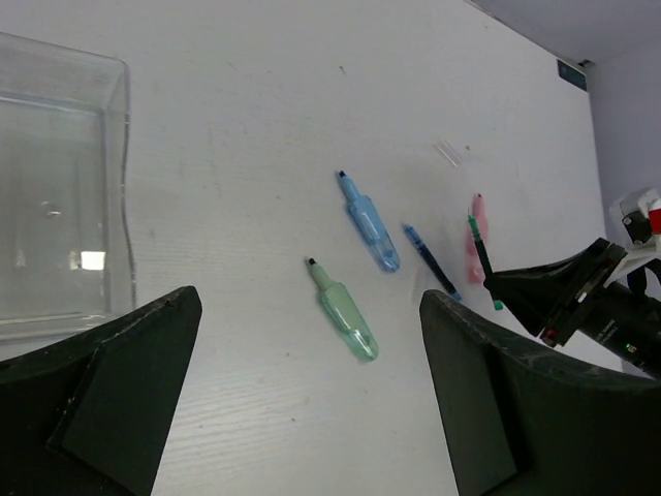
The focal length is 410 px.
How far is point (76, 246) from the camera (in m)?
0.272
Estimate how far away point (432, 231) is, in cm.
47.0
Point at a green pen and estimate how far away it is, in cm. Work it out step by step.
Location: (336, 300)
Endpoints: (311, 258), (371, 359)
Apparent size = √((371 - 311)² + (359 - 258)²) = 117 px
True size ≈ 11.4 cm
Distance from the camera = focal length · true size / apparent size = 410 · 11.4 / 117 = 39.9 cm
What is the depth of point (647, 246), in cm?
32.1
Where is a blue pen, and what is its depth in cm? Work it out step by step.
Location: (362, 209)
Endpoints: (340, 171), (395, 270)
Apparent size = √((395 - 340)² + (270 - 171)²) = 113 px
True size ≈ 11.5 cm
Distance from the camera = focal length · true size / apparent size = 410 · 11.5 / 113 = 41.7 cm
